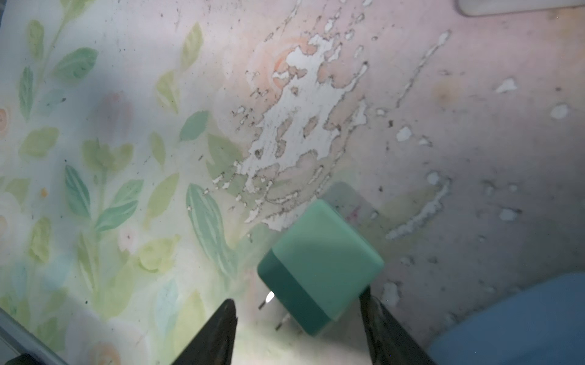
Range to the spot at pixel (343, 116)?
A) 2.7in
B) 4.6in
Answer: B
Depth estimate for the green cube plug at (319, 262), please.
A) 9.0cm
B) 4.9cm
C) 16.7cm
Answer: A
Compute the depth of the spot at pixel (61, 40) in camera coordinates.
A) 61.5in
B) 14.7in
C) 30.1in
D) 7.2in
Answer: D
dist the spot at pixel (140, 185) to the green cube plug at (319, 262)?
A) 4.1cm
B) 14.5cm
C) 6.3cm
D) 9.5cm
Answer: B
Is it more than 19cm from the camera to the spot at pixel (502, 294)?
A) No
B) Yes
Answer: A
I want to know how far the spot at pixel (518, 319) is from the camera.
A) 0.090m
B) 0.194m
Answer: A
